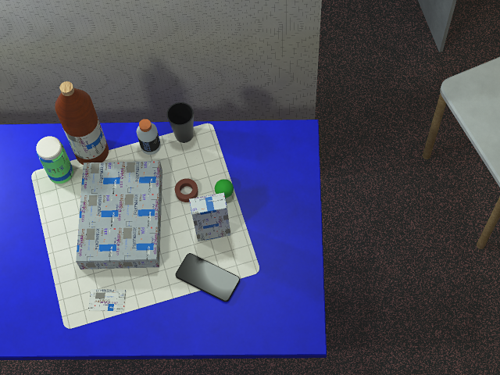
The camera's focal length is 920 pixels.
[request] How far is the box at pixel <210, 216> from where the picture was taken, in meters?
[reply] 2.14m
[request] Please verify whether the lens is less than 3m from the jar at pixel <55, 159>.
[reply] yep
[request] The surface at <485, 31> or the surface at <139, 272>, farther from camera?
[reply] the surface at <485, 31>
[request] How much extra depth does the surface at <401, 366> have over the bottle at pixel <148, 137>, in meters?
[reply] 0.66m
